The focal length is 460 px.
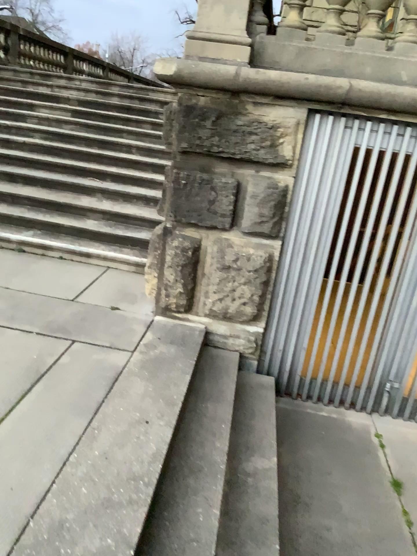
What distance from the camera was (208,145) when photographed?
9.99 ft

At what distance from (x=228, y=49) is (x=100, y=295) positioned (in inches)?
80.6

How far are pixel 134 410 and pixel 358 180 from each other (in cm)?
207

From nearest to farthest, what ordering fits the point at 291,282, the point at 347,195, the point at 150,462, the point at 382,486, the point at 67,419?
the point at 150,462 → the point at 67,419 → the point at 382,486 → the point at 347,195 → the point at 291,282

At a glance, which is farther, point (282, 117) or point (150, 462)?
point (282, 117)

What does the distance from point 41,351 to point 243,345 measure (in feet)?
4.80

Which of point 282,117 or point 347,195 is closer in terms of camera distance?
point 282,117

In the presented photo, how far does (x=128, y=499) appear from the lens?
1.82 metres

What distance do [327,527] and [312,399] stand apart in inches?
48.7

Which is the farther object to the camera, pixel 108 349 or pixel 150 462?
pixel 108 349

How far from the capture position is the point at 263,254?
321cm

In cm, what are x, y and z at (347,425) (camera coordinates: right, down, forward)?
(104, 114, 343)

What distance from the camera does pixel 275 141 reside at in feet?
9.86

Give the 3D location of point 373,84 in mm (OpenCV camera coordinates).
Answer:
(1032, -1165, 2867)

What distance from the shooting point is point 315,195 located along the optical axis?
126 inches

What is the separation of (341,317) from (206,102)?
5.91ft

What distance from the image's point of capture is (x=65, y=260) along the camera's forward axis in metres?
4.32

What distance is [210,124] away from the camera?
3.01m

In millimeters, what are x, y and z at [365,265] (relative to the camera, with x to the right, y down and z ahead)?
(1115, -49, 3268)

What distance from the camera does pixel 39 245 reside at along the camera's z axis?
4555mm

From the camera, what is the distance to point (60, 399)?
2381 mm

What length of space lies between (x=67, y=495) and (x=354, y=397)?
2.48 m

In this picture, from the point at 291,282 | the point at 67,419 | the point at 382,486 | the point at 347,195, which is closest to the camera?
the point at 67,419
